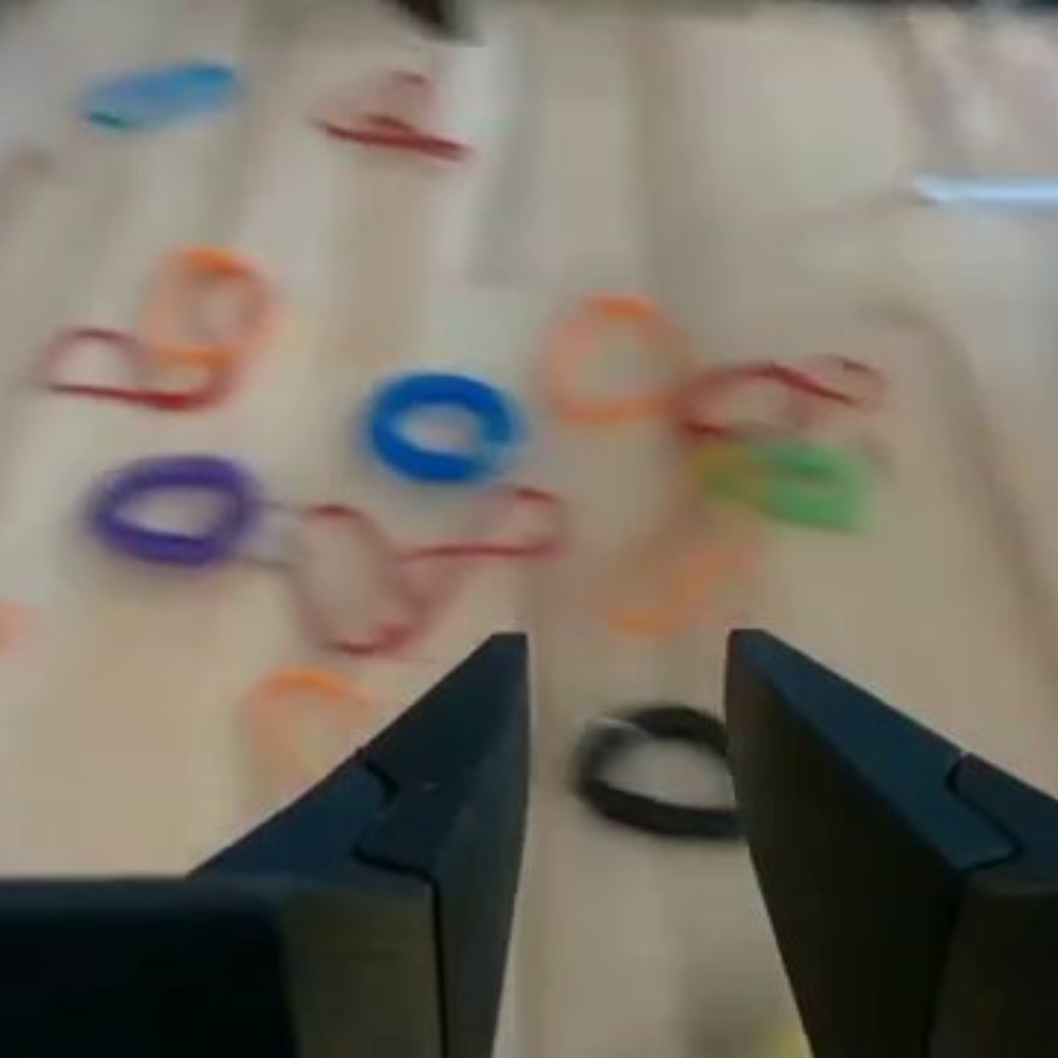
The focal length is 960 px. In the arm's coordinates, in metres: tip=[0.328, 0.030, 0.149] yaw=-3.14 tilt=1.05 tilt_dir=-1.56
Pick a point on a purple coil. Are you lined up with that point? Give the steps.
Purple coil: at (213, 474)
Where the gripper would land, going straight down: (609, 1019)
Offset right in the image ≈ -0.131 m
Offset up in the image ≈ 0.164 m
Image right, in the arm's axes = (cos(yaw), sin(yaw)) = (cos(-3.14), sin(-3.14)) = (-1.000, -0.002)
Image up, in the arm's axes = (-sin(yaw), cos(yaw)) = (0.002, -1.000)
Move = offset right × image right + offset up × image up = -0.131 × (-1.000, -0.002) + 0.164 × (0.002, -1.000) = (0.131, -0.164) m
Target = tip + move = (0.328, 0.030) + (0.131, -0.164) = (0.459, -0.134) m
Distance to move = √(0.131² + (-0.164)²) = 0.210 m
Lined up (within 0.02 m)? 0.210 ≥ 0.02, so no
